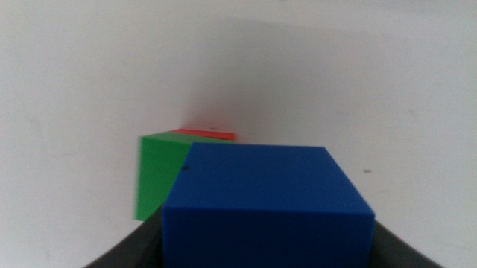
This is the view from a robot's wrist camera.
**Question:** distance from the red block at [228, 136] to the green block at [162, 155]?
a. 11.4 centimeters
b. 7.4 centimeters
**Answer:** a.

